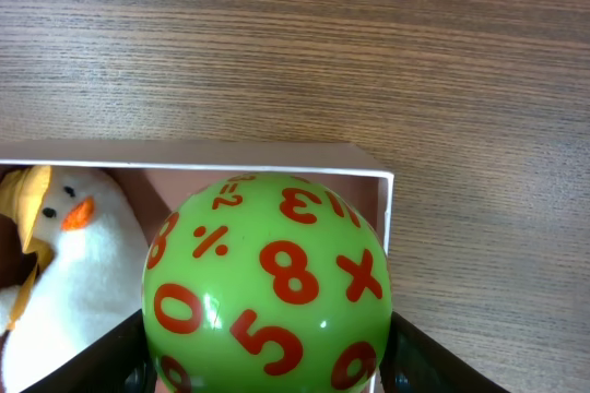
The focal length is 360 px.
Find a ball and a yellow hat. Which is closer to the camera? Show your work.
Ball: pixel (267, 295), depth ≈ 6.9 cm
Yellow hat: pixel (21, 191), depth ≈ 17.1 cm
Compare the depths: 6.9 < 17.1
Answer: ball
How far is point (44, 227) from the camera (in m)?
0.17
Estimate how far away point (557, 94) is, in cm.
18.6
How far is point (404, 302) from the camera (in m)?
0.22
